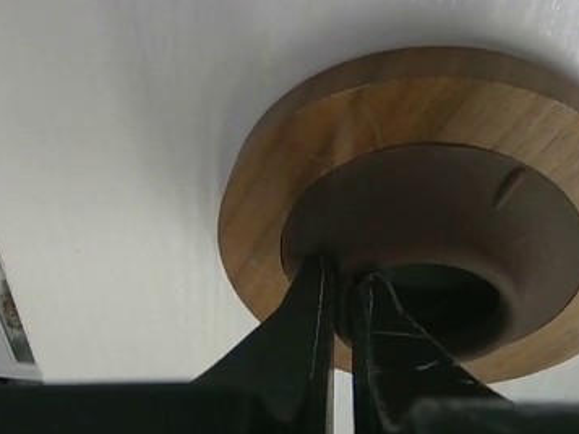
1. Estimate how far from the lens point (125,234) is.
Approx. 16.8 cm
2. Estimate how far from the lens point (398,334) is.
Approx. 9.6 cm
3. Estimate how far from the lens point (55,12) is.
Approx. 12.6 cm
